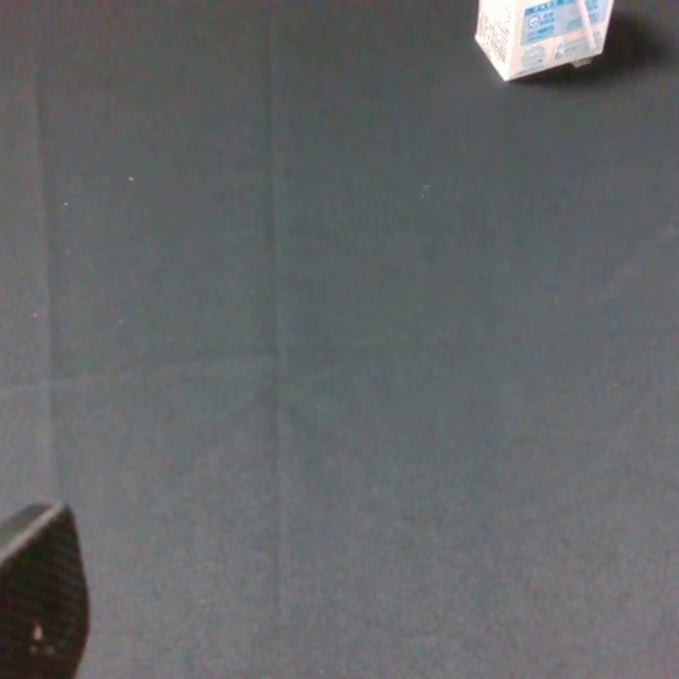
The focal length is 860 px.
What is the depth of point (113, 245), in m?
0.444
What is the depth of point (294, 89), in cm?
49.8
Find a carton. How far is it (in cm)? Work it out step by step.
Pixel: (542, 36)
Edges: (476, 41), (604, 41)
Apparent size = 604 − 476 = 128 px
True size ≈ 7.3 cm
Depth = focal length × true size ÷ apparent size = 860 × 7.3 ÷ 128 = 49.0 cm
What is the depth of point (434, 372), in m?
0.403
